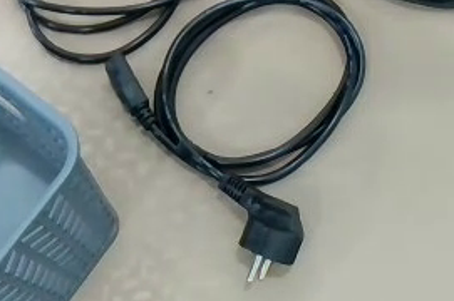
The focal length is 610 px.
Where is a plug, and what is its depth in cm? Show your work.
Position in the image: (273, 233)
Opposite edges: (242, 235), (302, 235)
Apparent span = 302 - 242 = 60 px
True span ~ 3.6 cm
Depth = focal length * true span / apparent span = 610 * 3.6 / 60 = 36.6 cm
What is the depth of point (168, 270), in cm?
38.9
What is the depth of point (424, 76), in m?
0.425
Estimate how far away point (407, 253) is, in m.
0.384
